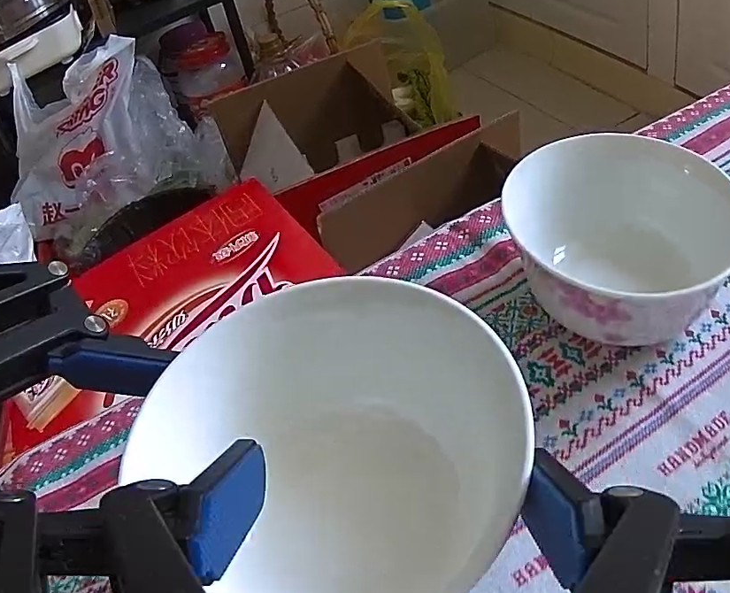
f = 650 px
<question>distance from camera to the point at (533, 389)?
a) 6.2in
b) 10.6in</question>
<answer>b) 10.6in</answer>
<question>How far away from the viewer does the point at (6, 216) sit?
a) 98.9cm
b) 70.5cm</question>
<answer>b) 70.5cm</answer>
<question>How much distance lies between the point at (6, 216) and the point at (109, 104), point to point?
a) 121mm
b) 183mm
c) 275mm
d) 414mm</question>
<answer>d) 414mm</answer>
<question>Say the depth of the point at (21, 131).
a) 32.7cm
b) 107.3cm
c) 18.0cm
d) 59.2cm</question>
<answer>b) 107.3cm</answer>
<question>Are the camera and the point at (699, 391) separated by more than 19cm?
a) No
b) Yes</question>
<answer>b) Yes</answer>
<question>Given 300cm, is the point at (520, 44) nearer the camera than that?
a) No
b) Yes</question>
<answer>b) Yes</answer>
